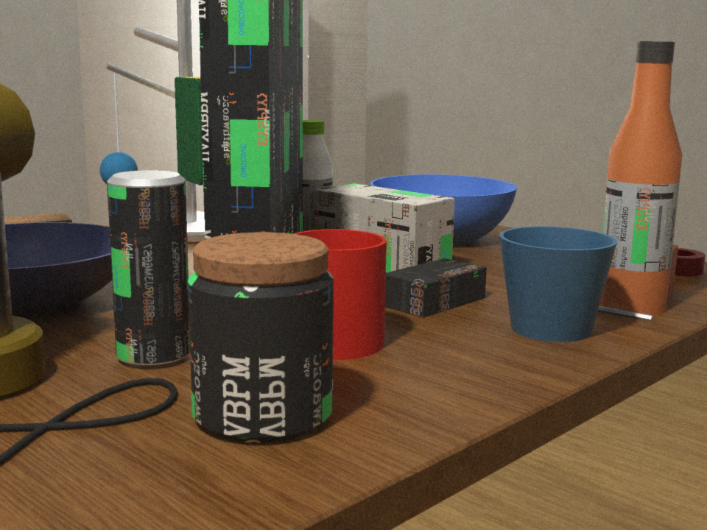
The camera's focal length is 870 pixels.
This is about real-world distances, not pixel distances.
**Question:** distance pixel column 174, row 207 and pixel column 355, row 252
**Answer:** approx. 12.9 cm

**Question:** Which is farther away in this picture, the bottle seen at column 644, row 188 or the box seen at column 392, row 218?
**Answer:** the box

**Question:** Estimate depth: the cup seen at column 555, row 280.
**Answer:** approx. 66.3 cm

